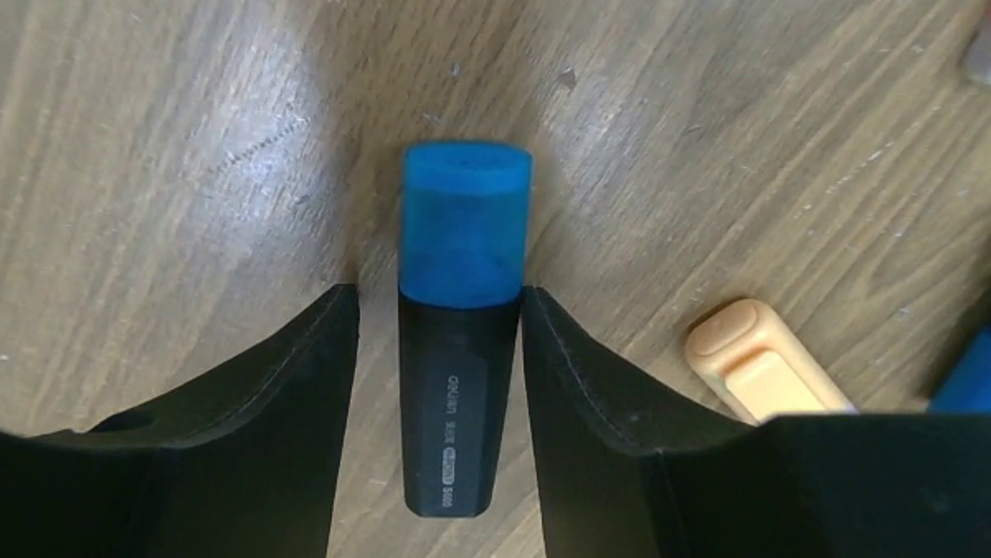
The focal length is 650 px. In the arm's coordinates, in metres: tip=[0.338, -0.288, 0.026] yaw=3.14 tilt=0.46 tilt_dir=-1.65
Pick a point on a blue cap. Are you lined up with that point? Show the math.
Blue cap: pixel (468, 189)
Going straight down, the gripper lands at: (439, 299)
Error right in the image ≈ 0.007 m
Error up in the image ≈ 0.032 m
Image right, in the arm's axes = (cos(yaw), sin(yaw)) = (cos(3.14), sin(3.14)) = (-1.000, 0.002)
Image up, in the arm's axes = (-sin(yaw), cos(yaw)) = (-0.002, -1.000)
Move = error right × image right + error up × image up = 0.007 × (-1.000, 0.002) + 0.032 × (-0.002, -1.000) = (-0.007, -0.032) m
Target = tip + move = (0.338, -0.288) + (-0.007, -0.032) = (0.331, -0.320) m
Length of the move = √((-0.007)² + (-0.032)²) = 0.033 m
Lined up (within 0.02 m)? 0.033 ≥ 0.02, so no
